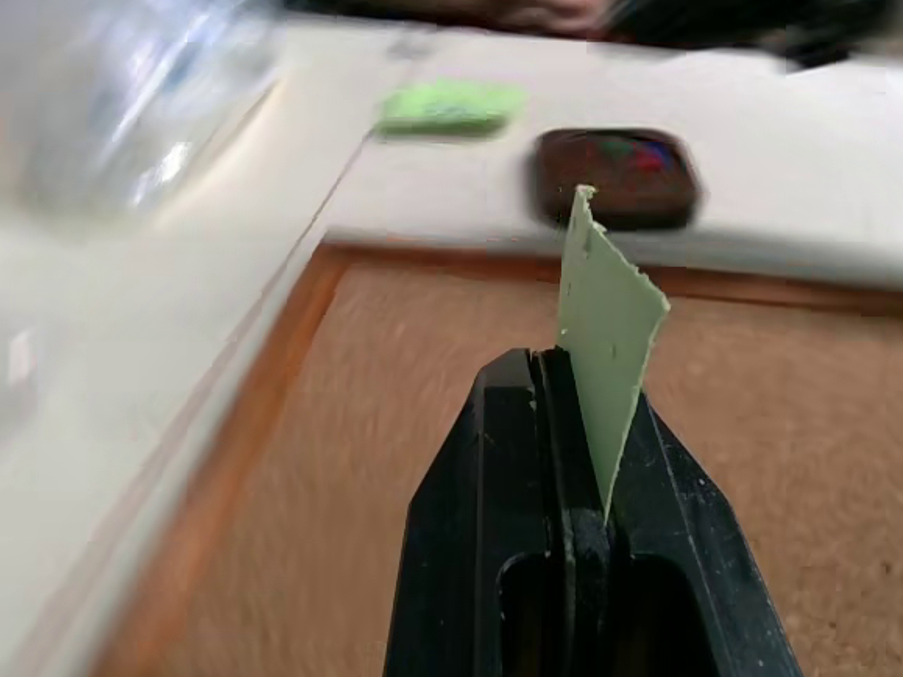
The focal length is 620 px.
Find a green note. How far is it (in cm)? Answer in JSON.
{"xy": [446, 106], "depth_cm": 40.5}
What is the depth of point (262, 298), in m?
0.29
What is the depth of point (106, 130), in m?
0.33
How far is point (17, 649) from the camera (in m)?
0.18
